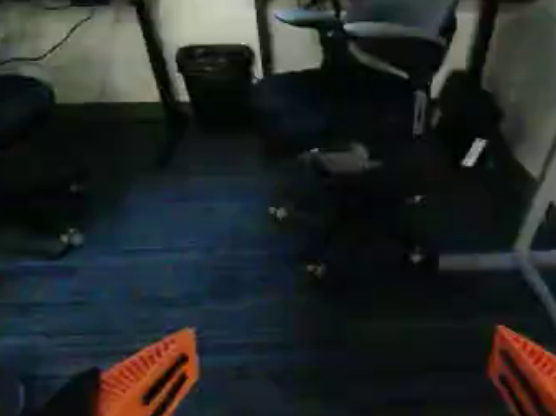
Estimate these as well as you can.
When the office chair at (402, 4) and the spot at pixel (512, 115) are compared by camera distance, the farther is the spot at pixel (512, 115).
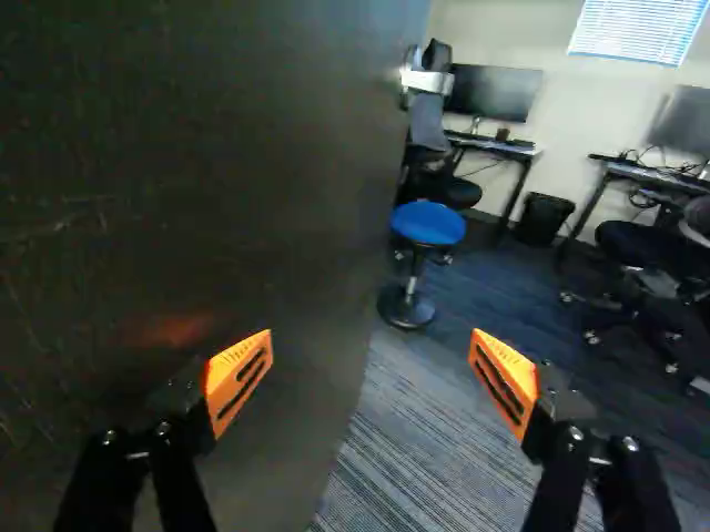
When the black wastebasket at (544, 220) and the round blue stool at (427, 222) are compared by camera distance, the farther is the black wastebasket.
